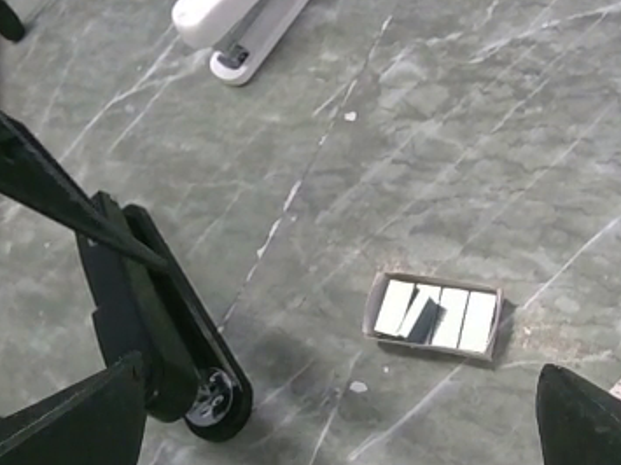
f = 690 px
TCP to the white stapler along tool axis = 26.5cm
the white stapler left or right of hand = left
